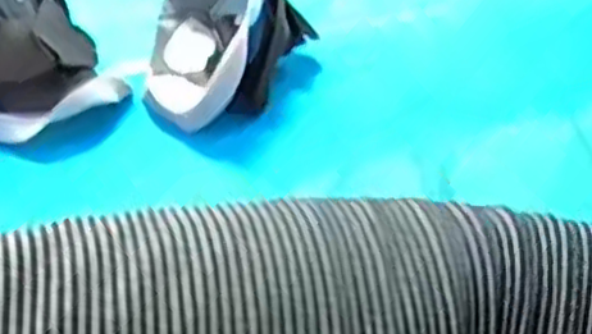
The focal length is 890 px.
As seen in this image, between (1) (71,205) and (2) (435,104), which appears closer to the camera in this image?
(1) (71,205)

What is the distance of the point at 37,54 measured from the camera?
879 mm

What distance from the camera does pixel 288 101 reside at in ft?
3.03

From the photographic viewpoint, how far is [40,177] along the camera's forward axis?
0.85m

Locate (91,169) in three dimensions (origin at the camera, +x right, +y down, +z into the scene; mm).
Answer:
(-192, 3, 854)

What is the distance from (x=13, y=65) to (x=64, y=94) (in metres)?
0.06

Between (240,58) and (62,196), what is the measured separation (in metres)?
0.21

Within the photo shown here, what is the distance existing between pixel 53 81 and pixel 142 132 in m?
0.10

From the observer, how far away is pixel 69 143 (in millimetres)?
880

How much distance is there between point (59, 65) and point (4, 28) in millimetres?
69

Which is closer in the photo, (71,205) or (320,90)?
(71,205)

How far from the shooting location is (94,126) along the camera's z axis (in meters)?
0.89

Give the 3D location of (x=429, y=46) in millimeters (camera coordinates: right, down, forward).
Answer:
(139, -125, 927)

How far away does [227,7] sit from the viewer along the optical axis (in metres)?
1.01

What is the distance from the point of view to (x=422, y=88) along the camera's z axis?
918mm

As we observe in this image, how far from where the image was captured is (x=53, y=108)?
34.20 inches

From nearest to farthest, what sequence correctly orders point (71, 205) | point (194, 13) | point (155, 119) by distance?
1. point (71, 205)
2. point (155, 119)
3. point (194, 13)

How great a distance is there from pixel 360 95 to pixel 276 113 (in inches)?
3.48

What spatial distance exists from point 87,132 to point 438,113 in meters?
0.35

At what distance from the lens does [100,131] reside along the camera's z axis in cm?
88.9

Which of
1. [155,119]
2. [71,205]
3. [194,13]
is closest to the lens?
[71,205]

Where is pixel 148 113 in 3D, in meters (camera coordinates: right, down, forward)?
(-0.149, -0.054, 0.915)

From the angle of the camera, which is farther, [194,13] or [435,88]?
[194,13]
